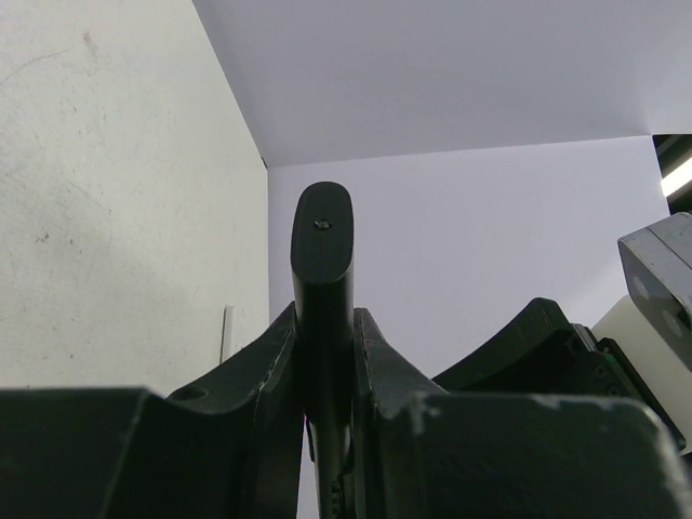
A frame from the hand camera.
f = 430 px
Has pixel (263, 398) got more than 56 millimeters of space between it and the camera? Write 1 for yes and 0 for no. 1
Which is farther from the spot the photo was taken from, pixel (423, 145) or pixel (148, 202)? Pixel (423, 145).
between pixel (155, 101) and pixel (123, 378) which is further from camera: Pixel (155, 101).
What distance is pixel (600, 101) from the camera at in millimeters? 890 millimeters.
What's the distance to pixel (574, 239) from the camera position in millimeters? 942 millimeters.
